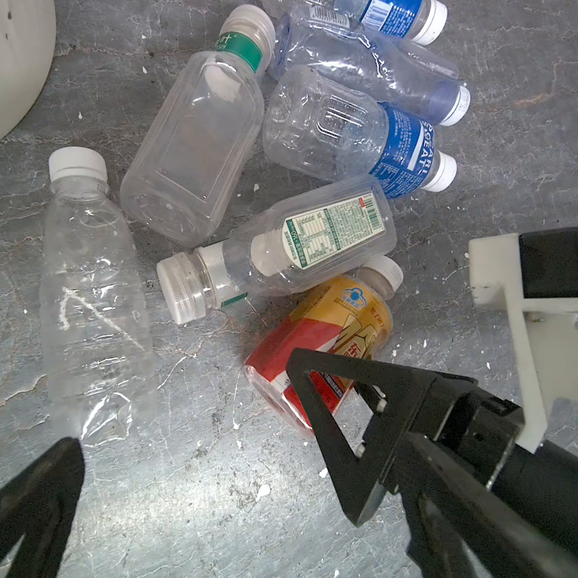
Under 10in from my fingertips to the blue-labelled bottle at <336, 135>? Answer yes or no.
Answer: yes
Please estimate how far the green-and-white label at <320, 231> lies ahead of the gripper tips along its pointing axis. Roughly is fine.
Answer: Looks like 5in.
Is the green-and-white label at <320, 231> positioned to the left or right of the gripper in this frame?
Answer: It's right for the green-and-white label at <320, 231>.
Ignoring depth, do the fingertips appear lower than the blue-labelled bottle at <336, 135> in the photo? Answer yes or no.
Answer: Yes.
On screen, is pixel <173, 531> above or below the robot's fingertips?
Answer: In the image, pixel <173, 531> is below the robot's fingertips.
